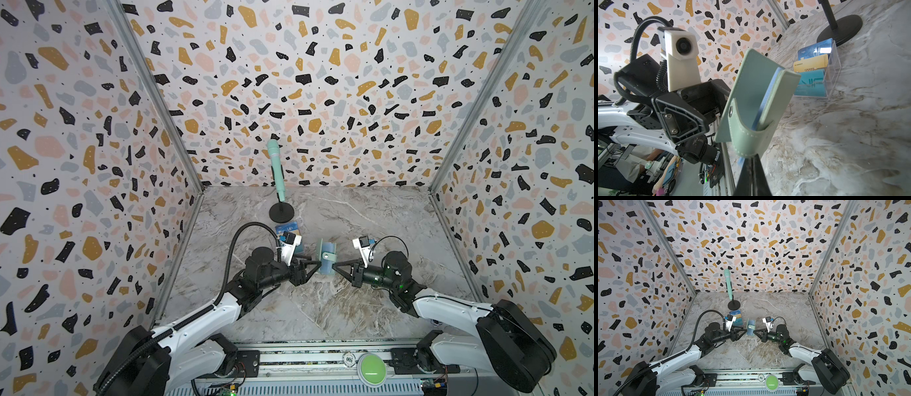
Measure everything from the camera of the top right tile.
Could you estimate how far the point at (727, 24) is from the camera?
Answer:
63.1 centimeters
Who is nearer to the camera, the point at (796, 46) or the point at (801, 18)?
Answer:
the point at (796, 46)
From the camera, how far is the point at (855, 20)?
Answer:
30.5 centimeters
